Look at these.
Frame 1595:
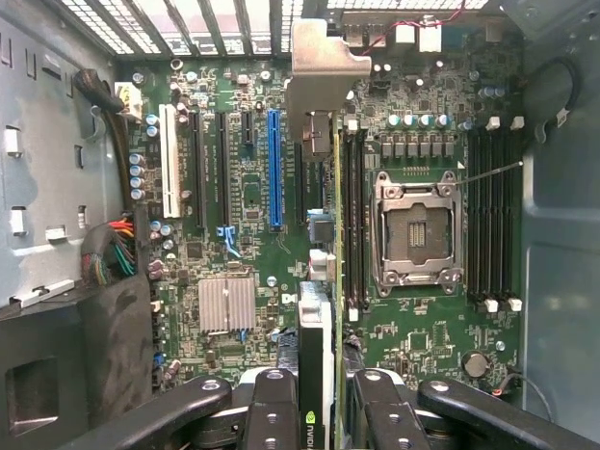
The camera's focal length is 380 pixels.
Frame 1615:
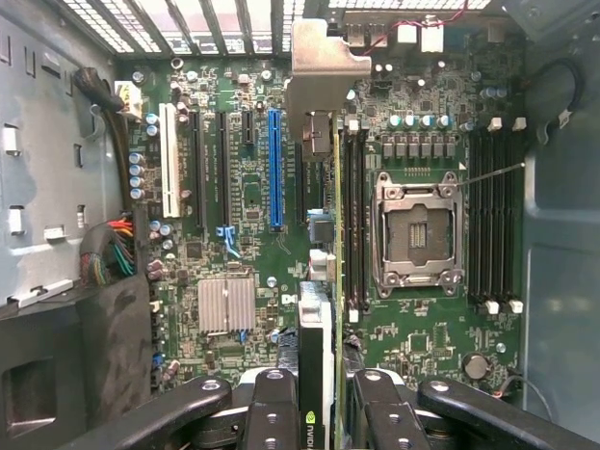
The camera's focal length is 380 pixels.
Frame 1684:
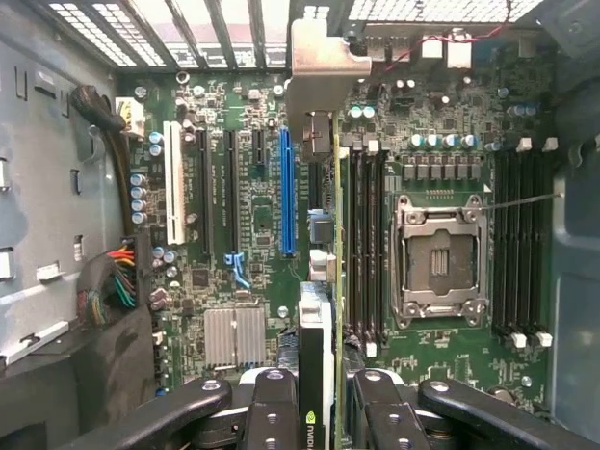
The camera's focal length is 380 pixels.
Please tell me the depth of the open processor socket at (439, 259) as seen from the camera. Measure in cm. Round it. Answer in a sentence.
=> The open processor socket at (439, 259) is at a depth of 29 centimetres.
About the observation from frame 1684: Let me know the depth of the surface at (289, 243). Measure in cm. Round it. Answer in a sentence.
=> The camera sees the surface at (289, 243) at a depth of 28 centimetres.
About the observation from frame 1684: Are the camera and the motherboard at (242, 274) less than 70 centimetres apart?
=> yes
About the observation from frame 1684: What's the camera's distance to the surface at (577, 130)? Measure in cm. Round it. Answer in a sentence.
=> The depth at the surface at (577, 130) is 27 centimetres.
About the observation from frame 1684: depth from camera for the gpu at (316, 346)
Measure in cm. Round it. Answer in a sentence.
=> The photo places the gpu at (316, 346) at a depth of 12 centimetres.
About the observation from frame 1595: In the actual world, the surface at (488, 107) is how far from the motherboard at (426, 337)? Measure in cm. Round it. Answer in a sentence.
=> Going straight from the surface at (488, 107) to the motherboard at (426, 337) covers 20 centimetres.
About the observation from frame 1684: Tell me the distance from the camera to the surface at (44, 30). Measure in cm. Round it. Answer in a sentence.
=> From the lens, the surface at (44, 30) is about 19 centimetres away.
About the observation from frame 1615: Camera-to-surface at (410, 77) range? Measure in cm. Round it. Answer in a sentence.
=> The depth at the surface at (410, 77) is 31 centimetres.
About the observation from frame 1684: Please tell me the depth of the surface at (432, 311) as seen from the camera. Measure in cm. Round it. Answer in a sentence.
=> The depth at the surface at (432, 311) is 29 centimetres.
